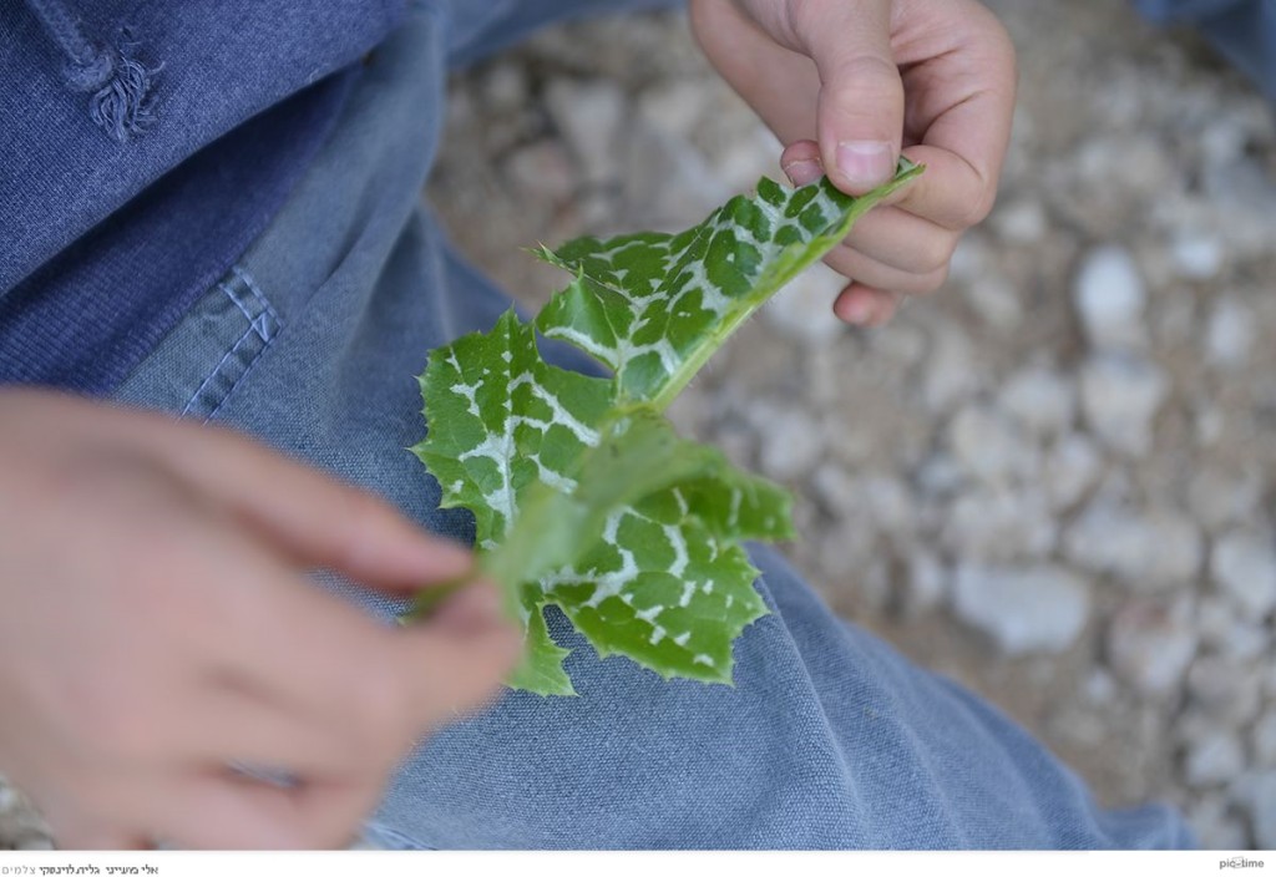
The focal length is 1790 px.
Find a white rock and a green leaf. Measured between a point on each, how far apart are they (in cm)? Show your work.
White rock: at (1022, 606), depth ≈ 64.1 cm
Green leaf: at (617, 442), depth ≈ 36.7 cm
Offset across the image ≈ 15.4 cm
Depth offset = 64.1 - 36.7 = 27.4 cm
Straight-line distance = √(offset across the image² + depth offset²) = √(15.4² + 27.4²) = 31.4 cm
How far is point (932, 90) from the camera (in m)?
0.476
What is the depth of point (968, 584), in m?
0.648
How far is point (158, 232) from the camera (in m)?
0.456
